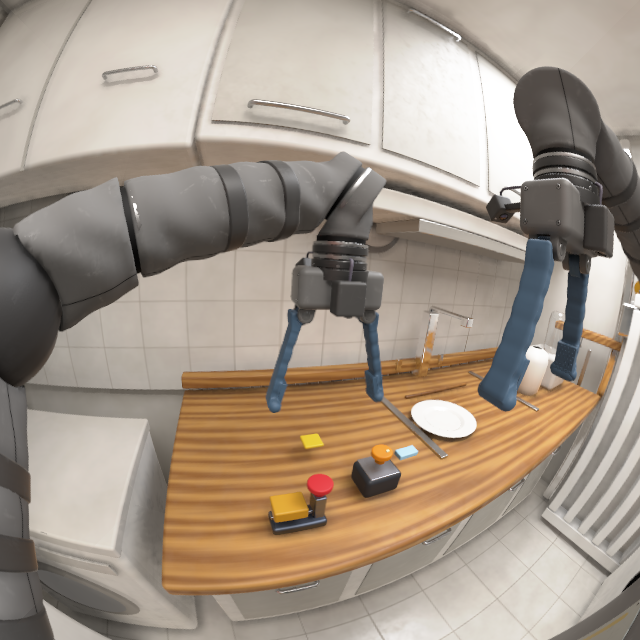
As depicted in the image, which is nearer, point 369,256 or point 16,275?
point 16,275

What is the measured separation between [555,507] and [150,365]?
2.415m

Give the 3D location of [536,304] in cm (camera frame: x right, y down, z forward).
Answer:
(14.7, -1.1, 14.5)

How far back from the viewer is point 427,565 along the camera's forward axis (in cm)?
94.3

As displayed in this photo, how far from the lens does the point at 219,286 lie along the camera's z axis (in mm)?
1031

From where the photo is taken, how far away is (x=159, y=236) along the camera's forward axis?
0.477 feet

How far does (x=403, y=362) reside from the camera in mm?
1275

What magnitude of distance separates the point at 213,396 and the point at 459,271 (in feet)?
4.667

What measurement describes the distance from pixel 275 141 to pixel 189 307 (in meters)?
0.711

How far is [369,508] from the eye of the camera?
528 millimetres

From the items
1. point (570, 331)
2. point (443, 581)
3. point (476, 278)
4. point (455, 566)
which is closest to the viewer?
point (570, 331)

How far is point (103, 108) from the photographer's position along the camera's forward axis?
1.329ft

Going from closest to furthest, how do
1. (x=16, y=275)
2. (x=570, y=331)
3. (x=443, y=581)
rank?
(x=16, y=275) → (x=570, y=331) → (x=443, y=581)

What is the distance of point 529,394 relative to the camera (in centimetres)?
105.1

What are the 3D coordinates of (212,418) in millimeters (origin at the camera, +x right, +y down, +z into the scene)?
(-361, 331, 827)

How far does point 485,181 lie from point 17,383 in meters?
1.286

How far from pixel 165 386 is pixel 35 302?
1142 mm

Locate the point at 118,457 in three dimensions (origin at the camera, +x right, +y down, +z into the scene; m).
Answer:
(-0.605, 0.413, 0.588)

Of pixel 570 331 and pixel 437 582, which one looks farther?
pixel 437 582

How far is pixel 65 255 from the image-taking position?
0.098m

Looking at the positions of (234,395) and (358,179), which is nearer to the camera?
(358,179)

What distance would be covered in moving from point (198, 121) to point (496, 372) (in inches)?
31.24

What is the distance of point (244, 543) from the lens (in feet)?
1.334
